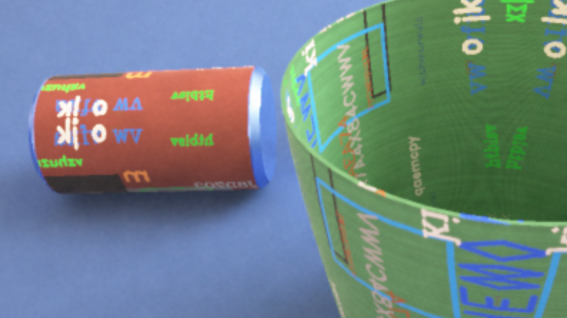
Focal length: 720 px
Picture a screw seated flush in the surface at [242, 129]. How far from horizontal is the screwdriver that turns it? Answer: Approx. 31 degrees.
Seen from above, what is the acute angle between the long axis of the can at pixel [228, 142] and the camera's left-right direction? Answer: Approx. 5 degrees.
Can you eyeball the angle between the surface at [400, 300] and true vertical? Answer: Approx. 8 degrees.
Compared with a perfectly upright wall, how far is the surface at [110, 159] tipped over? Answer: Approx. 8 degrees.
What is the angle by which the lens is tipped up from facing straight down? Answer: Approx. 55 degrees.
